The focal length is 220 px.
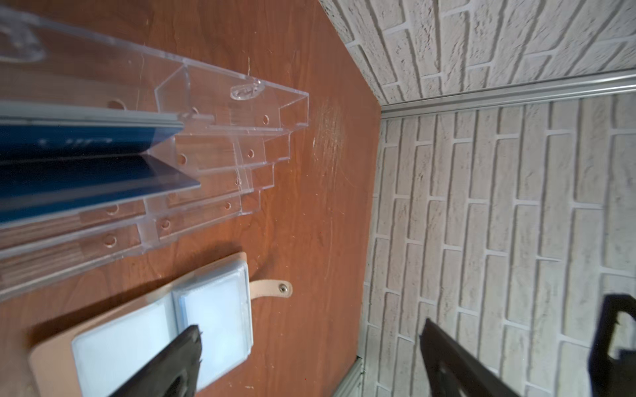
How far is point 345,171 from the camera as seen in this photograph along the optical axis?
1.599 feet

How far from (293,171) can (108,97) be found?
0.212 m

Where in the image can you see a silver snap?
[283,288]

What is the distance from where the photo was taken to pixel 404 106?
656 millimetres

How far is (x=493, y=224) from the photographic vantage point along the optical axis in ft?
1.822

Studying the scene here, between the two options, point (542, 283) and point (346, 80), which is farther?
point (542, 283)

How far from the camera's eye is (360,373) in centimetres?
69.3

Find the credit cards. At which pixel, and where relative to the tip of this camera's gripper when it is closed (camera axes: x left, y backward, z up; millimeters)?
(85,137), offset (92, 5, 76)

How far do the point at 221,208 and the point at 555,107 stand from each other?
2.422 feet

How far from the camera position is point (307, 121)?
1.164 feet

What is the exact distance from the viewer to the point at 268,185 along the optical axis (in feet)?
0.952

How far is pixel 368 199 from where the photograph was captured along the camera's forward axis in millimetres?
637

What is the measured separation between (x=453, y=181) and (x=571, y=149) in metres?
0.229

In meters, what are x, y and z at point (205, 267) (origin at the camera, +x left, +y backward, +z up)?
(0.108, -0.223, -0.059)

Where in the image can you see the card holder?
[47,353]

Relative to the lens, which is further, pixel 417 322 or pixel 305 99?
pixel 417 322

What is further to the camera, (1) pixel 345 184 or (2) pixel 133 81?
(1) pixel 345 184

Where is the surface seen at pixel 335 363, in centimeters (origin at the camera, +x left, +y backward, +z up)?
(-5.2, -52.7, -35.1)

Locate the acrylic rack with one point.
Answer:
[240,137]

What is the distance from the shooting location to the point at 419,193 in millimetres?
648

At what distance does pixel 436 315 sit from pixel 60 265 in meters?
0.729
